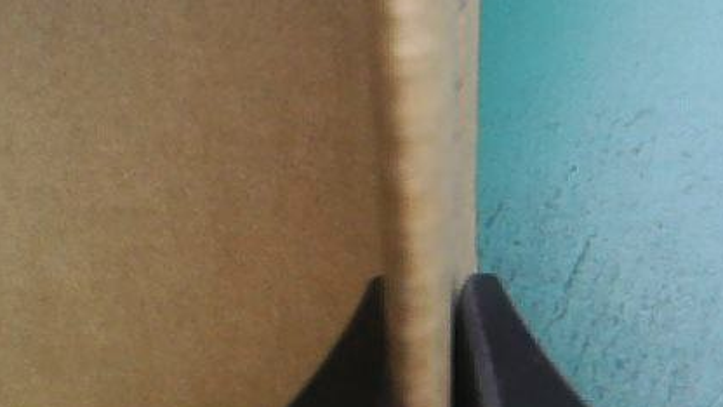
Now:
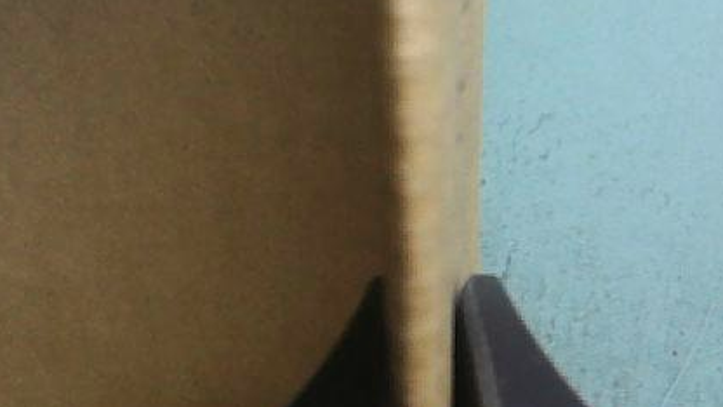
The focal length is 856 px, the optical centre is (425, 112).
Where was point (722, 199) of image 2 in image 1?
out of view
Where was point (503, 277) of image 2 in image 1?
[578, 259]
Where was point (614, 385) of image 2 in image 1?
[673, 374]
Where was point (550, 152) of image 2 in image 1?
[642, 146]
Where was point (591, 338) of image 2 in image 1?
[656, 327]
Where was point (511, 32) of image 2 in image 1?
[621, 28]
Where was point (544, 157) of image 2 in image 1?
[636, 150]
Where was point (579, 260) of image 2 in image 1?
[656, 252]
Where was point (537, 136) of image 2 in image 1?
[632, 130]
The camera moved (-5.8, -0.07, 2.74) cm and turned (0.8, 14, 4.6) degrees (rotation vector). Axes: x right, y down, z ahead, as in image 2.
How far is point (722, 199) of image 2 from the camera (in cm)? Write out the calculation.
Match in image 1: out of view, so can't triangulate
Depth: about 40.6 cm
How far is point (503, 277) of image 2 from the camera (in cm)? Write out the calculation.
Match in image 1: (578, 259)
Lens distortion: small
Corrected for the turn = (578, 259) rotated by (-0.8, -14, -4.6) degrees = (379, 265)
Shift in x = 379 - 503 = -124 px
Pixels from centre = 379 - 425 = -46 px
Depth = (focal length * move right - pixels from centre * move ahead) / shift = (856 * (-5.8) - (-46) * 2.74) / (-124) = (-4964.8 - (-126.04)) / (-124) = -4838.76 / (-124) = 39.0 cm
